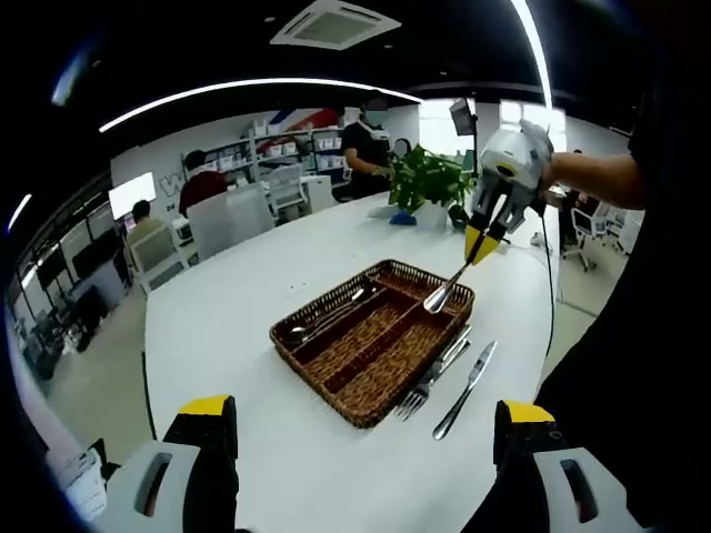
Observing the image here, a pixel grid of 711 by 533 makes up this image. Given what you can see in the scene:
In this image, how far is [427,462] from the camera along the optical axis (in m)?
0.231

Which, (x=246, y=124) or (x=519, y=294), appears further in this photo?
(x=246, y=124)

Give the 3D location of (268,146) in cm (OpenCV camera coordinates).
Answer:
(-221.1, -312.7, 410.1)

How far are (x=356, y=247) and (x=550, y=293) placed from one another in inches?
25.24

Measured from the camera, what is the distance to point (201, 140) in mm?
3201

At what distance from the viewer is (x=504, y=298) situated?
1.675 feet

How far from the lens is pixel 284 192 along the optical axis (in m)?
2.679

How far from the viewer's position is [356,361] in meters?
0.362

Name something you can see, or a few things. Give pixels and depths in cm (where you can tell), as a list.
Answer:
- brown wicker tray (333, 359): 40.1 cm
- potted plant (428, 183): 74.7 cm
- spoon (442, 293)
- white table (233, 322): 49.9 cm

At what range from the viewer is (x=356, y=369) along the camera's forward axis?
0.364 meters

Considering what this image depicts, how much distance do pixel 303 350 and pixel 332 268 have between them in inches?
13.54

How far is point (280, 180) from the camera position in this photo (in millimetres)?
2583

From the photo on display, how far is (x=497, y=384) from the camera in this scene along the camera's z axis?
324 millimetres

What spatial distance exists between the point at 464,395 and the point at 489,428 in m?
0.070

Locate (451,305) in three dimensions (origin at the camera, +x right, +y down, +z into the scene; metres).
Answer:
(0.181, 0.038, 0.492)

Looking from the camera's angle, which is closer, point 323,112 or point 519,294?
point 519,294

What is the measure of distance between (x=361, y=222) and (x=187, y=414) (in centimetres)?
101.6

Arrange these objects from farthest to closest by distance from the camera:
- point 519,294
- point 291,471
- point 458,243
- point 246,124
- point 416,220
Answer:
point 246,124 → point 416,220 → point 458,243 → point 519,294 → point 291,471
